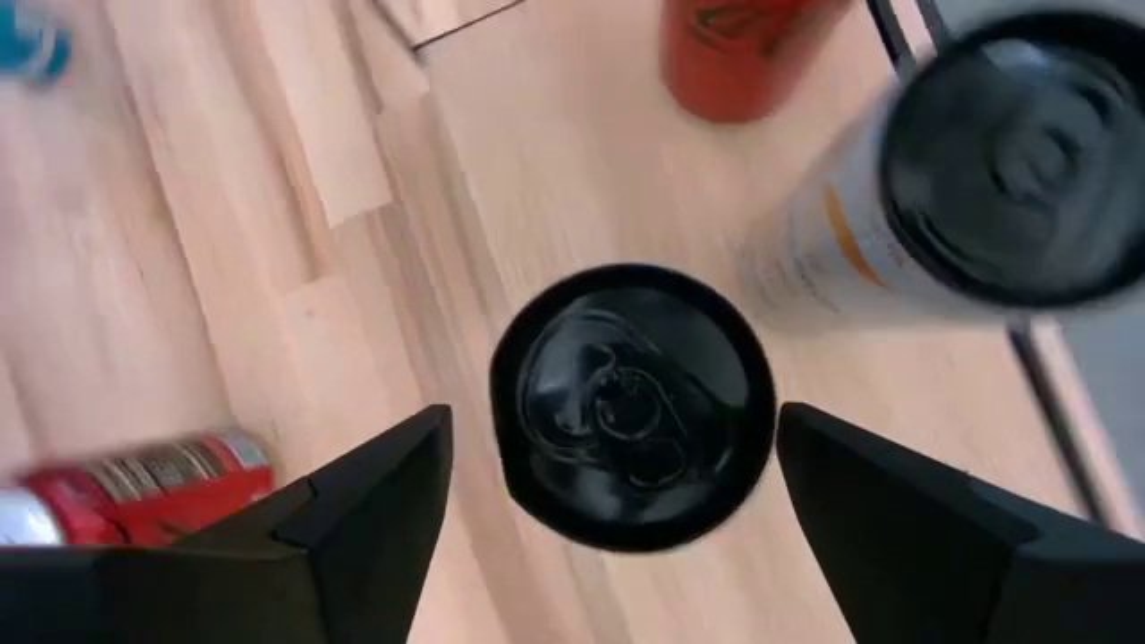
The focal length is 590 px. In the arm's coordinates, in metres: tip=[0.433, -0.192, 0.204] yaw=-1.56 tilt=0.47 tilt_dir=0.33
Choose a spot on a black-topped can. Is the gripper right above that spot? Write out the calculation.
Black-topped can: at (632, 406)
Spot straight below the gripper: (624, 423)
Gap right in the image ≈ 0.002 m
Gap up in the image ≈ 0.003 m
Image right, in the arm's axes = (cos(yaw), sin(yaw)) = (cos(-1.56), sin(-1.56)) = (0.011, -1.000)
Image up, in the arm's axes = (-sin(yaw), cos(yaw)) = (1.000, 0.011)
Move = gap right · image right + gap up · image up = 0.002 · (0.011, -1.000) + 0.003 · (1.000, 0.011) = (0.003, -0.002) m
Goal = tip + move = (0.433, -0.192) + (0.003, -0.002) = (0.436, -0.194) m
Distance to move = √(0.003² + (-0.002)²) = 0.004 m
Lined up (within 0.02 m)? 0.004 < 0.02, so yes
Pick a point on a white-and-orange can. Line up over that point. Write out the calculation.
White-and-orange can: at (1022, 152)
Spot straight below the gripper: (624, 423)
Gap right in the image ≈ 0.071 m
Gap up in the image ≈ 0.047 m
Image right, in the arm's axes = (cos(yaw), sin(yaw)) = (cos(-1.56), sin(-1.56)) = (0.011, -1.000)
Image up, in the arm's axes = (-sin(yaw), cos(yaw)) = (1.000, 0.011)
Move = gap right · image right + gap up · image up = 0.071 · (0.011, -1.000) + 0.047 · (1.000, 0.011) = (0.048, -0.070) m
Goal = tip + move = (0.433, -0.192) + (0.048, -0.070) = (0.481, -0.262) m
Distance to move = √(0.048² + (-0.070)²) = 0.085 m
Lined up before moving (within 0.02 m)? 0.085 ≥ 0.02, so no
